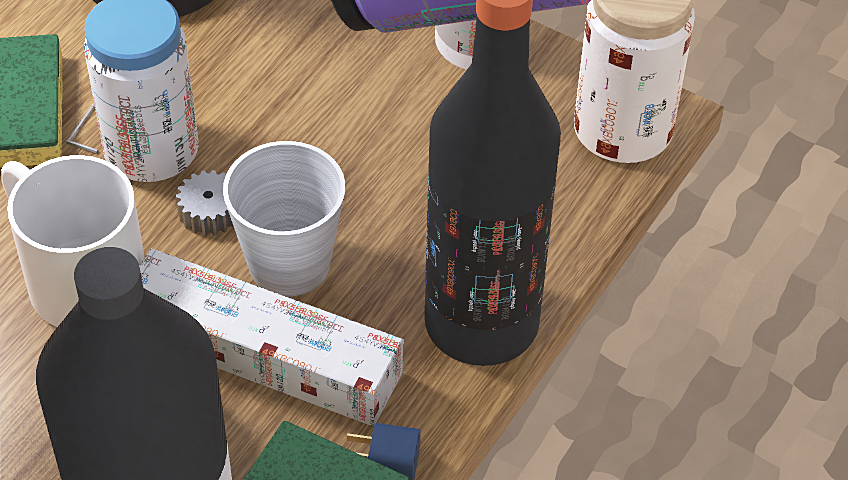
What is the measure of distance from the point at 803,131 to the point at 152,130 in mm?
1503

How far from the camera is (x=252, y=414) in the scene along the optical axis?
3.785ft

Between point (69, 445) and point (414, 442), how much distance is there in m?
0.28

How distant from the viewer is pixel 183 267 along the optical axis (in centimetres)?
117.6

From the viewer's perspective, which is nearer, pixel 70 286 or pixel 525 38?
pixel 525 38

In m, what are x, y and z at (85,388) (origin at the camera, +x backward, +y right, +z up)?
(-0.858, -0.159, -0.070)

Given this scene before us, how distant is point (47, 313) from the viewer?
3.887ft

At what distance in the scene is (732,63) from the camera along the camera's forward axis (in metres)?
2.62

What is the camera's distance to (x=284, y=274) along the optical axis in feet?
3.89

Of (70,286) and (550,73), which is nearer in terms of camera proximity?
(70,286)

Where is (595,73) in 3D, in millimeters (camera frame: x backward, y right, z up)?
(-1228, 115, 112)

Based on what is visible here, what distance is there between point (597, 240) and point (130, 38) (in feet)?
1.12

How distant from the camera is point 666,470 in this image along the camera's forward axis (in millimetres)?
2203

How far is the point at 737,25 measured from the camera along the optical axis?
2.67 meters

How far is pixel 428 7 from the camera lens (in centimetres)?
108.0

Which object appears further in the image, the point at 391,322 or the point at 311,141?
the point at 311,141

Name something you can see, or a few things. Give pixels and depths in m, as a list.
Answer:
- charger (392,447): 1.110 m
- hex key (76,131): 1.294 m

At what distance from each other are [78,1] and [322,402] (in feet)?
1.35
